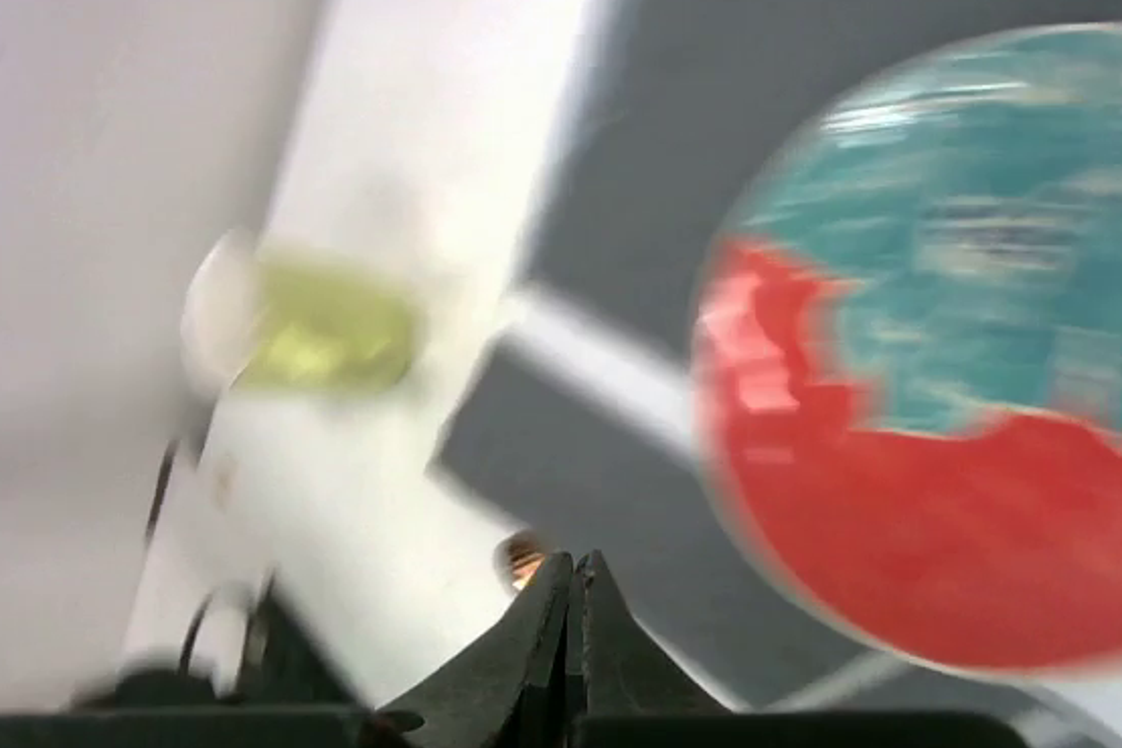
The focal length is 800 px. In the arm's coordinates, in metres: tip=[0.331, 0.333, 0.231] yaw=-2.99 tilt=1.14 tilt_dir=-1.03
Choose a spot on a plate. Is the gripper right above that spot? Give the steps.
Plate: at (1007, 436)
Where the gripper would land: (897, 559)
Offset right in the picture ≈ 0.038 m
Offset up in the picture ≈ 0.039 m
Picture right, in the arm's axes = (cos(yaw), sin(yaw)) = (cos(-2.99), sin(-2.99)) = (-0.989, -0.151)
Picture up, in the arm's axes = (-sin(yaw), cos(yaw)) = (0.151, -0.989)
Move = offset right · picture right + offset up · picture up = 0.038 · (-0.989, -0.151) + 0.039 · (0.151, -0.989) = (-0.032, -0.044) m
New position = tip + move = (0.331, 0.333) + (-0.032, -0.044) = (0.299, 0.289) m
Distance to move = √((-0.032)² + (-0.044)²) = 0.054 m
Lined up (within 0.02 m)? 0.054 ≥ 0.02, so no
